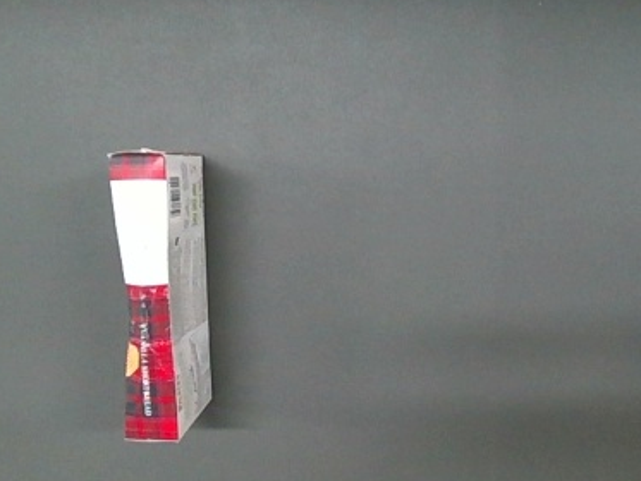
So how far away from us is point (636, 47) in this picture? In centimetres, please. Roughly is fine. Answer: 51
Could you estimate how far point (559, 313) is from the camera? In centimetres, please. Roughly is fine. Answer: 54
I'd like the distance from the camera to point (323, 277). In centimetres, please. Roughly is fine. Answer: 55
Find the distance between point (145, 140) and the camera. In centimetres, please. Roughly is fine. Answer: 56
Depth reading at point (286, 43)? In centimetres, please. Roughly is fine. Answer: 53
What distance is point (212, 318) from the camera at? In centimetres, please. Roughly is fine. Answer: 56
